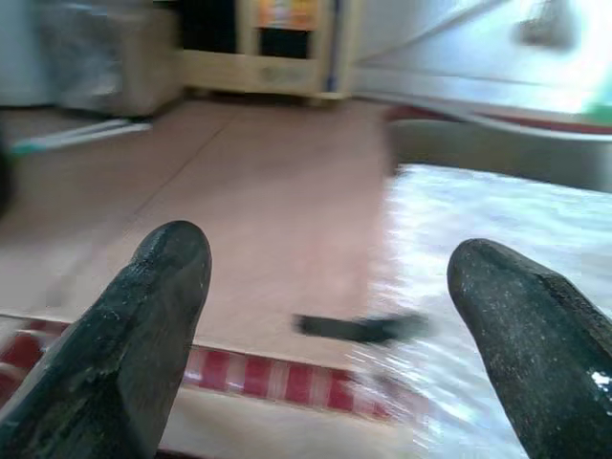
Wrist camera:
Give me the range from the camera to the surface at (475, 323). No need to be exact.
3 in

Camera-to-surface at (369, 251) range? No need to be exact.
11 in

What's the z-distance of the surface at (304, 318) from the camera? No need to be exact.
8 in

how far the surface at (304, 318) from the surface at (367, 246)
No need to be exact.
3 in

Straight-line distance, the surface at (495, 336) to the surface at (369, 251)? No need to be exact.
7 in

